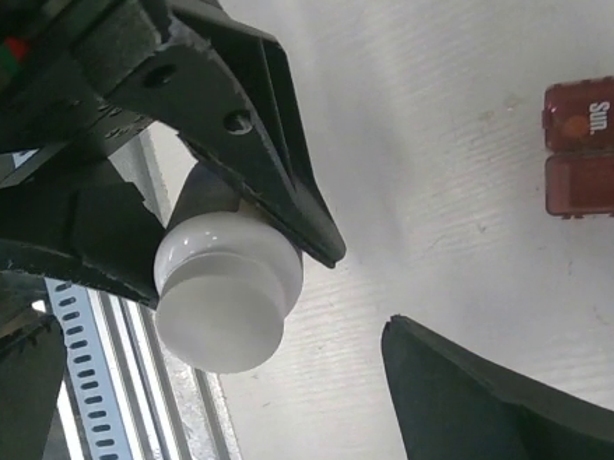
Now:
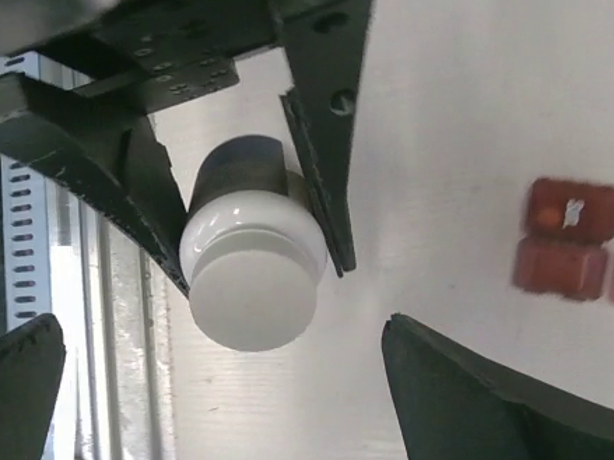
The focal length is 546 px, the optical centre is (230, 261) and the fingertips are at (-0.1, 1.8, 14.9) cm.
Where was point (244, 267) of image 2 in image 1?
[192, 296]
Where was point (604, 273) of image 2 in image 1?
out of view
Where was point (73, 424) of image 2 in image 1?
[140, 440]
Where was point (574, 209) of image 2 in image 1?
[599, 111]
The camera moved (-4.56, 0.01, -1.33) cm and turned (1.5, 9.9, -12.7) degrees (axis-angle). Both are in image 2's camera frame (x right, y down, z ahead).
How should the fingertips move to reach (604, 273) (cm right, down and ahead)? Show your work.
Match in image 1: out of view, so can't triangulate
Depth ≈ 26.1 cm
Right of the camera ≈ 18.2 cm
Down from the camera ≈ 0.6 cm
Offset = (right, down, depth) - fingertips = (18.2, 0.6, 26.1) - (-0.1, 1.8, 14.9) = (18.3, -1.2, 11.2) cm
Between the fingers? no
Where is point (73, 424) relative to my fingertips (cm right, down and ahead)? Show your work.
Match in image 1: (140, 440)
Lens distortion: small
Without the rotation = (140, 440) rotated by (-1.5, -9.9, 12.7) degrees = (-3, 429)
Shift in x = -3 - 73 = -76 px
Pixels from centre = -3 - 230 = -233 px
Depth = (focal length × move right - pixels from centre × move ahead) / shift = (546 × (-4.56) - (-233) × (-1.33)) / (-76) = (-2489.76 - 309.89) / (-76) = -2799.65 / (-76) = 36.8 cm
Right of the camera = (x - centre x) × depth / focal length = (73 - 230) × 36.8 / 546 = -10.6 cm
Down from the camera = (y - centre y) × depth / focal length = (424 - 261) × 36.8 / 546 = 11.0 cm
Offset = (right, down, depth) - fingertips = (-10.6, 11.0, 36.8) - (-0.1, 1.8, 14.9) = (-10.5, 9.2, 21.9) cm
Between the fingers? no
